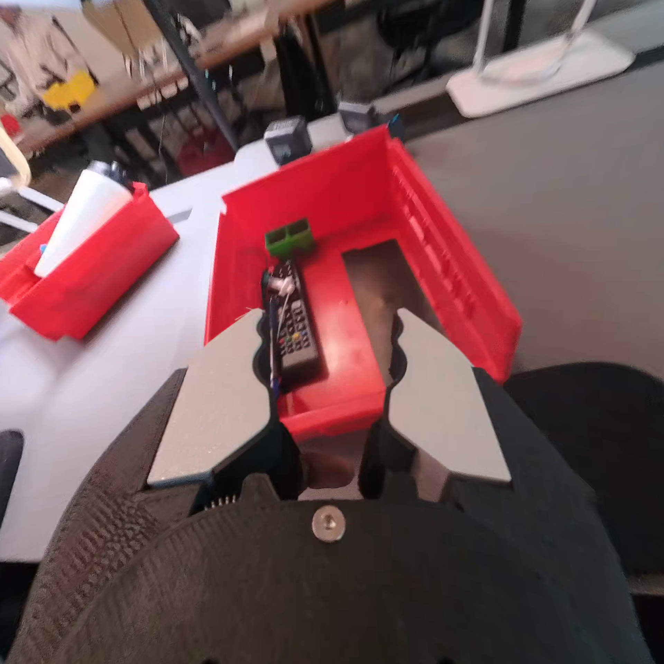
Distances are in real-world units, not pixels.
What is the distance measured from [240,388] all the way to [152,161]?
2806mm

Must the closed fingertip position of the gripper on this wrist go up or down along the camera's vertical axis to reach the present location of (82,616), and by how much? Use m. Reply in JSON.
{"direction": "down", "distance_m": 0.051}

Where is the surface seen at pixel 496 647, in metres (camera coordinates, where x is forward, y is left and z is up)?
(0.037, -0.022, -0.042)

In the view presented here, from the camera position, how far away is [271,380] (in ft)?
0.901

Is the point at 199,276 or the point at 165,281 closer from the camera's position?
the point at 199,276

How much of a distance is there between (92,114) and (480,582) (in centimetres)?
228.8

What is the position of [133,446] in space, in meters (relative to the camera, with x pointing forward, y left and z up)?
(0.067, 0.048, -0.027)

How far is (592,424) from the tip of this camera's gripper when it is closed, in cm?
20.2

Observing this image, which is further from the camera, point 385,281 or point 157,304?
point 157,304

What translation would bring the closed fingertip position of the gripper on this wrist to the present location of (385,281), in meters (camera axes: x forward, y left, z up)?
(0.185, -0.063, 0.050)

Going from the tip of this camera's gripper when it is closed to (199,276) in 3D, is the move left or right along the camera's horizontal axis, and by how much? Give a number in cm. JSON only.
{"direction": "left", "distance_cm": 22.2}

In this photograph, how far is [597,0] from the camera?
6.328 ft

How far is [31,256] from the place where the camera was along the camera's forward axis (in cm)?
53.4

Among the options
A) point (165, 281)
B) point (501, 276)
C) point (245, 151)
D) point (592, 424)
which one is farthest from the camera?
point (245, 151)

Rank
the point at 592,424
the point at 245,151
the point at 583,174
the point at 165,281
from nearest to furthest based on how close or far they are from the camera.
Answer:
the point at 592,424
the point at 583,174
the point at 165,281
the point at 245,151

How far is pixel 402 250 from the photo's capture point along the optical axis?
34.4 cm

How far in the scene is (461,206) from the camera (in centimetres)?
35.9

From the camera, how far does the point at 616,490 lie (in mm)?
173

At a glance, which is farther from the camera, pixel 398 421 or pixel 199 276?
pixel 199 276

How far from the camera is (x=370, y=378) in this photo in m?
0.273

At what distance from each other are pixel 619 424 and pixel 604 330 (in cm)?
8.8

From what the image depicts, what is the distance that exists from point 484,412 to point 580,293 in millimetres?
272

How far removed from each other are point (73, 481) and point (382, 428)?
44.8cm

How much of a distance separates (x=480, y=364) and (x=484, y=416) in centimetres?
15.7

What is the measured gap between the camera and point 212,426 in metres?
0.071

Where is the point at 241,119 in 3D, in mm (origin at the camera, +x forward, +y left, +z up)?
(2312, 753, 1766)

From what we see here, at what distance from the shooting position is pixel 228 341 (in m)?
0.102
